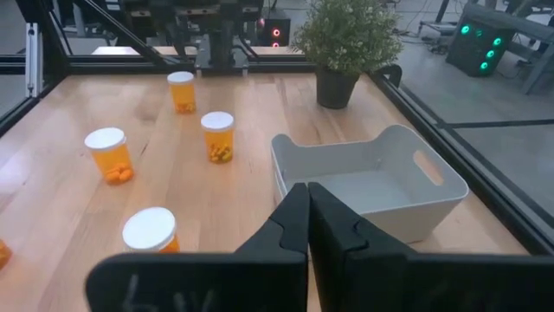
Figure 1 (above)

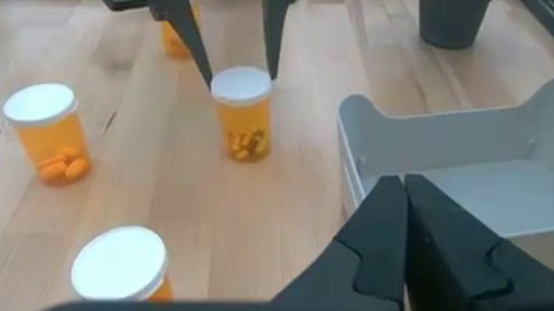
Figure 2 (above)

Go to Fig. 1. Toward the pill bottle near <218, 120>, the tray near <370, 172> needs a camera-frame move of 222 millimetres to the left, 75 millimetres up and 22 millimetres back.
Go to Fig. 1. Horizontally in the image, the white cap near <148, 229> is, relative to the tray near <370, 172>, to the left.
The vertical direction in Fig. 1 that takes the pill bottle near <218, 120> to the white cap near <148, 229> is down.
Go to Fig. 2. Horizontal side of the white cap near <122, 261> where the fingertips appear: right
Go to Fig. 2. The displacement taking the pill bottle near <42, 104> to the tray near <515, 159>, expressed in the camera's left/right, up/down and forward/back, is 356 millimetres to the right, 43 millimetres down and 67 millimetres forward.
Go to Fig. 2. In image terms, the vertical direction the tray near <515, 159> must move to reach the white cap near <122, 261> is down.
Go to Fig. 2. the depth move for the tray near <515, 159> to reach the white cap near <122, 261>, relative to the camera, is closer
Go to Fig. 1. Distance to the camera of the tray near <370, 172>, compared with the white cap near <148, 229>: farther.
